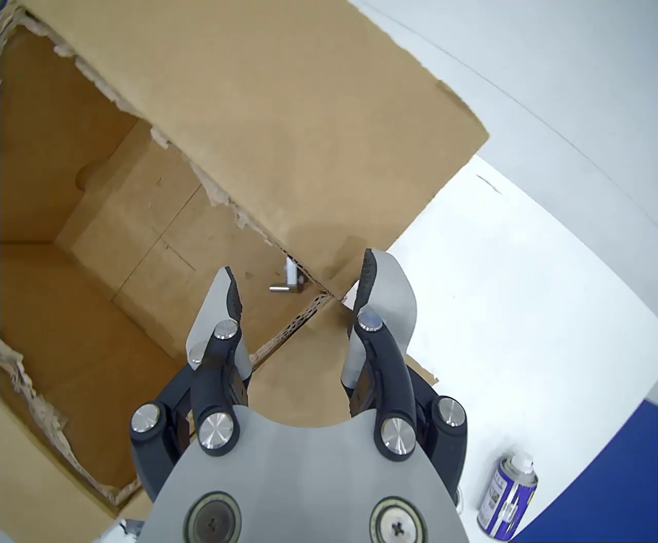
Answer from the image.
camera range to the point at (539, 49) = 86 centimeters.
the point at (532, 130) depth value = 89 centimeters.
the point at (571, 238) camera distance = 27 centimeters.
distance camera to the point at (525, 55) = 87 centimeters.
the point at (456, 17) depth = 87 centimeters.
the point at (478, 114) distance from lens = 89 centimeters.
camera range to the point at (547, 29) = 85 centimeters.
